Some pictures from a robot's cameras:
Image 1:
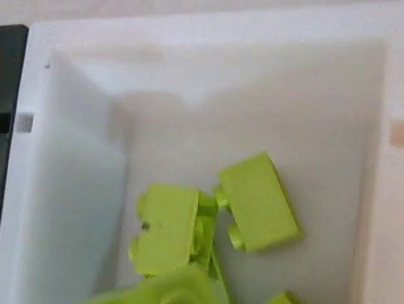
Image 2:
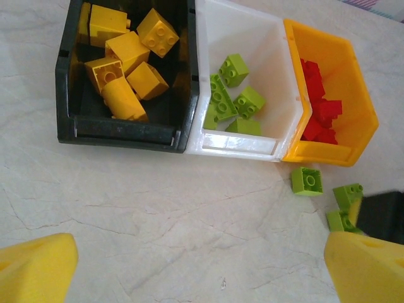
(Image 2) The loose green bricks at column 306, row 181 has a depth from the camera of 12.3 in.
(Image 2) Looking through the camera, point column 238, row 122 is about 11.5 in away.
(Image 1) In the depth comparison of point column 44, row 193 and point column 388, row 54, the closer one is point column 388, row 54.
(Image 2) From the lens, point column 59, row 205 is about 9.0 in away.
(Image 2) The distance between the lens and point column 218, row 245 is 10.5 in.
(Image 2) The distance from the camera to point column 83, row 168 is 9.8 in.
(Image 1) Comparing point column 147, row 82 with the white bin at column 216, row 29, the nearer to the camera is the white bin at column 216, row 29.
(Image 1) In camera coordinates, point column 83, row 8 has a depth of 10.4 in.
